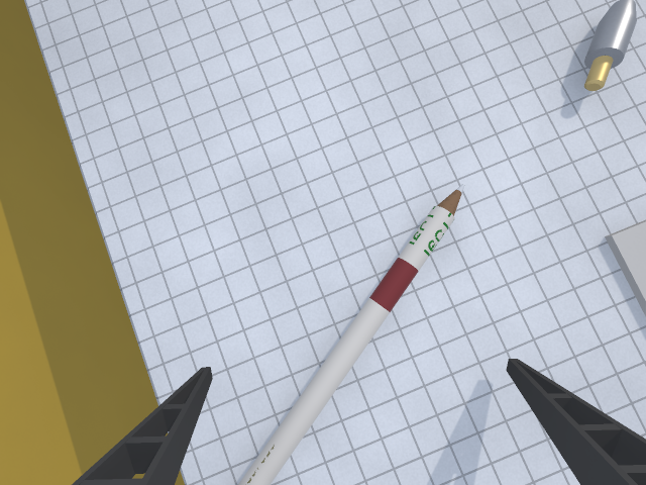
The depth of pixel <27, 39> exceeds that of pixel <100, 52> by 14 centimeters.
The estimated distance from the pen at <352, 344> to the plug at <610, 42> is 13 centimeters.
Pixel <357, 155> appears at a camera distance of 12 centimeters.
In this image, the depth of the pen at <352, 344> is roughly 10 centimeters.
